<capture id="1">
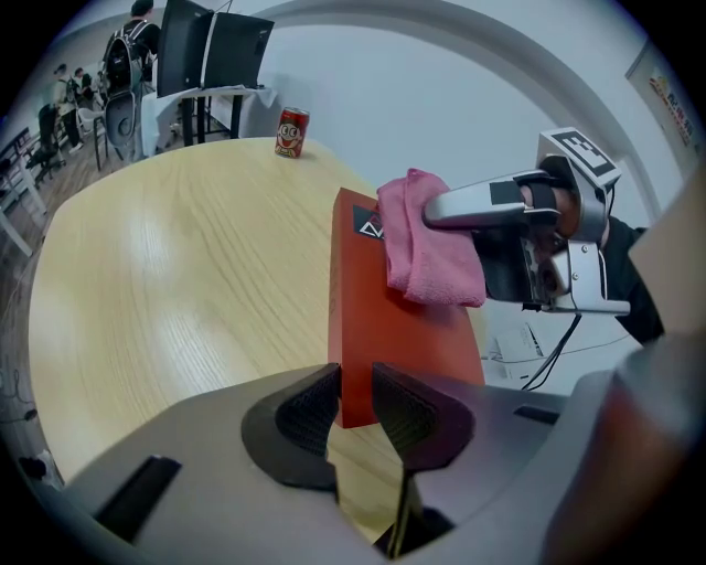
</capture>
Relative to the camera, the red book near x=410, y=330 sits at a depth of 137 millimeters.
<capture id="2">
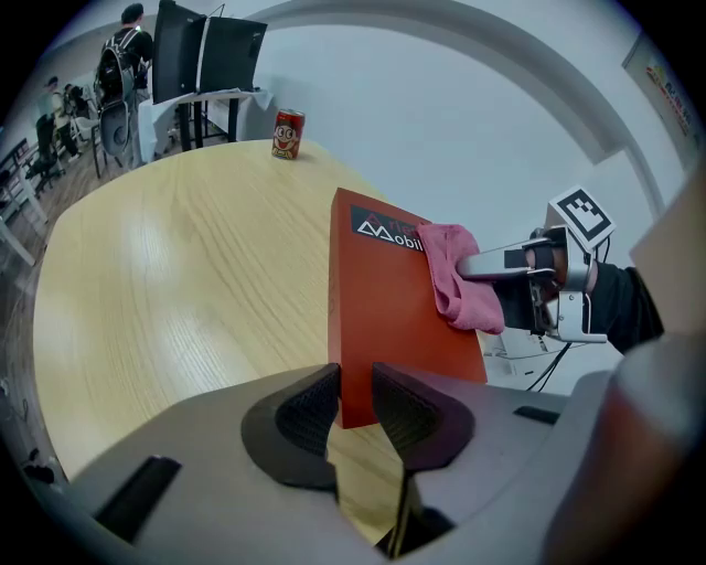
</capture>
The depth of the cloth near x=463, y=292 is 161 millimeters.
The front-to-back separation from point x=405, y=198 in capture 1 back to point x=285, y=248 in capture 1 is 28 millimeters.
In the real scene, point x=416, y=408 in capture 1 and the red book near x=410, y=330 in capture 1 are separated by 77 millimeters, point to point.
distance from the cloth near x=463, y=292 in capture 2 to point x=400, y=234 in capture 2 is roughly 102 millimeters
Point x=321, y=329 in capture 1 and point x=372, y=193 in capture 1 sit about 285 millimeters from each other.
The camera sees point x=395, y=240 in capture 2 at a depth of 192 millimeters.
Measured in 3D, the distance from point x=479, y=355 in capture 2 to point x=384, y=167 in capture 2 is 942 millimeters.
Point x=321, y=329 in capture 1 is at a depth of 137 millimeters.
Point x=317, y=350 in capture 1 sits 127 millimeters from the camera.
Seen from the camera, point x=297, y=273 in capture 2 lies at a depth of 156 millimeters.
